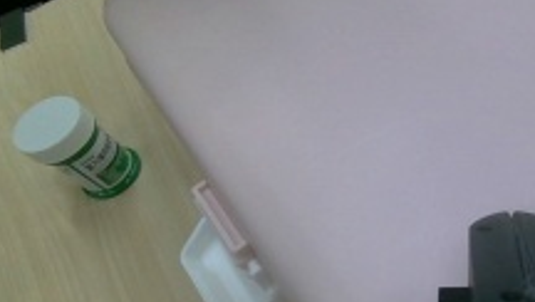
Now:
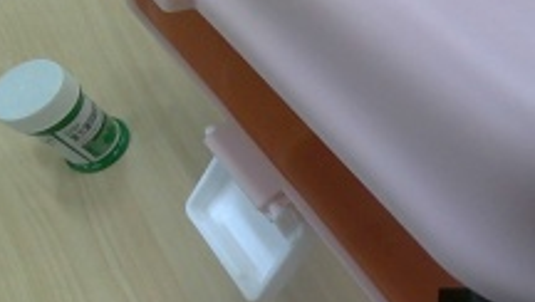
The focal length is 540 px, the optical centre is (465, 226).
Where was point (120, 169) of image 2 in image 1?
[130, 196]
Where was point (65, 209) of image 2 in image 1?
[79, 233]
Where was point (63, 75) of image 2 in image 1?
[80, 112]
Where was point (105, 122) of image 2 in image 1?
[118, 153]
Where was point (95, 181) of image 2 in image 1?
[107, 207]
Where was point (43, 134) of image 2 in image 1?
[60, 165]
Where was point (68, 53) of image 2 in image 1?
[90, 86]
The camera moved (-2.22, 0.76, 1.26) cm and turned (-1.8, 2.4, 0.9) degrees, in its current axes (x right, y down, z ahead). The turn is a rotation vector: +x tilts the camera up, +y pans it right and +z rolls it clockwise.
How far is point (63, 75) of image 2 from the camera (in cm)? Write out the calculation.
In image 1: (80, 112)
Lens distortion: small
Corrected for the turn = (80, 112) rotated by (1.8, -2.4, -0.9) degrees = (40, 97)
Parallax in x = 40 − 63 = -23 px
Pixels from centre = 40 − 465 = -425 px
Depth = (focal length × move right − pixels from centre × move ahead) / parallax = (540 × (-2.22) − (-425) × 1.26) / (-23) = (-1198.8 − (-535.5)) / (-23) = -663.3 / (-23) = 28.8 cm
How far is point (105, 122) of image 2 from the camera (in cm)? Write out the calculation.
In image 1: (118, 153)
Lens distortion: small
Corrected for the turn = (118, 153) rotated by (1.8, -2.4, -0.9) degrees = (82, 139)
Parallax in x = 82 − 105 = -23 px
Pixels from centre = 82 − 465 = -383 px
Depth = (focal length × move right − pixels from centre × move ahead) / parallax = (540 × (-2.22) − (-383) × 1.26) / (-23) = (-1198.8 − (-482.58)) / (-23) = -716.22 / (-23) = 31.1 cm
